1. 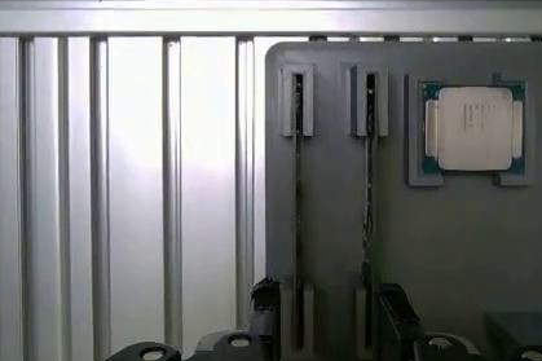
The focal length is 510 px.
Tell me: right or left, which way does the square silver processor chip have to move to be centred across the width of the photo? Left
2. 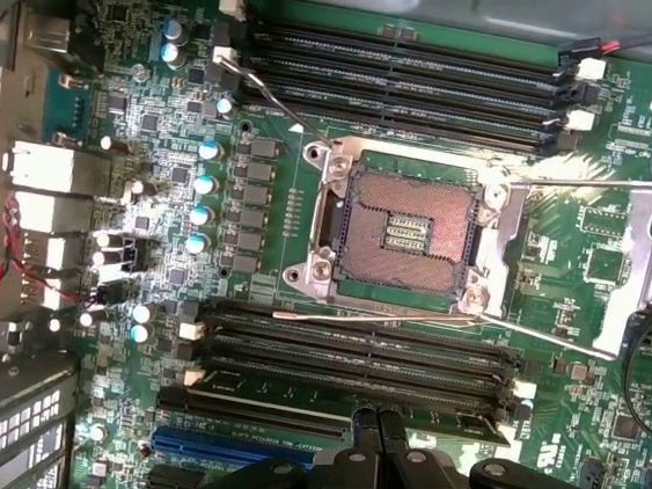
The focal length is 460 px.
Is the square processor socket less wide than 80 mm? Yes
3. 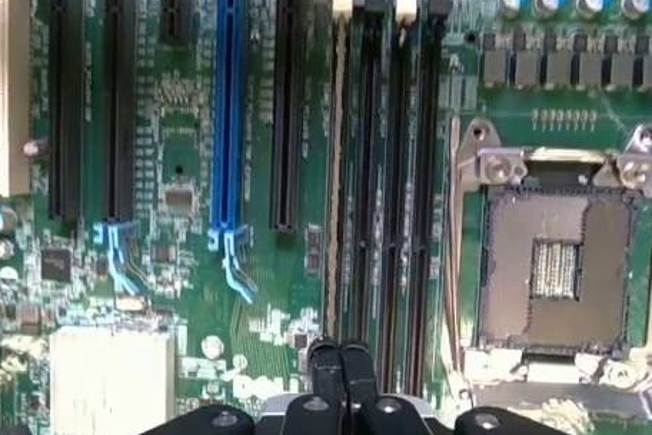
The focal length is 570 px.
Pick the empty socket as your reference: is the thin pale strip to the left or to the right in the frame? Left
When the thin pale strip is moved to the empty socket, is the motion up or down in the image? Down
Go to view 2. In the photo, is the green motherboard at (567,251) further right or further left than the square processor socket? Right
